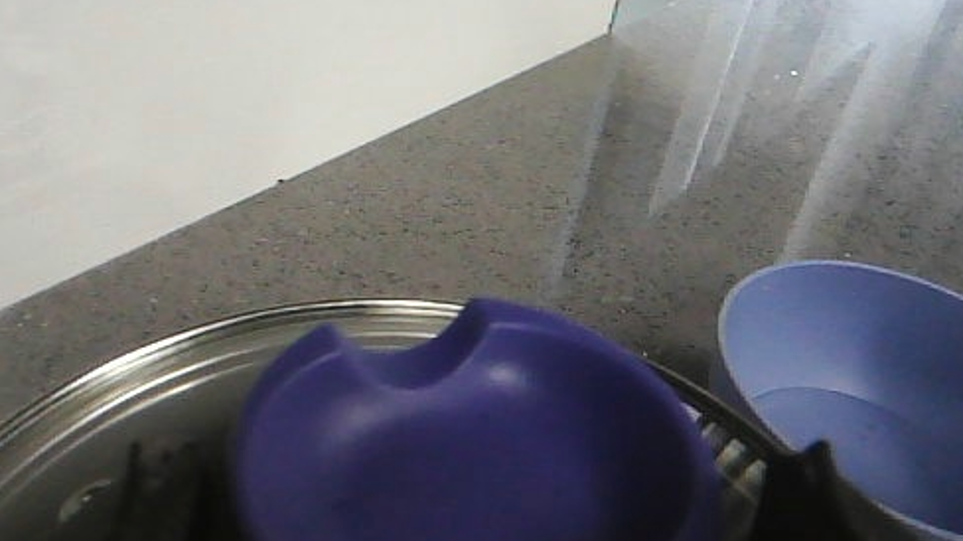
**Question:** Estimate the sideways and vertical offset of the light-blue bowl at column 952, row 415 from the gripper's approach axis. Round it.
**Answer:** right by 20 cm, down by 14 cm

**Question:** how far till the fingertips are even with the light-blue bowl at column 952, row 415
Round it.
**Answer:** around 26 cm

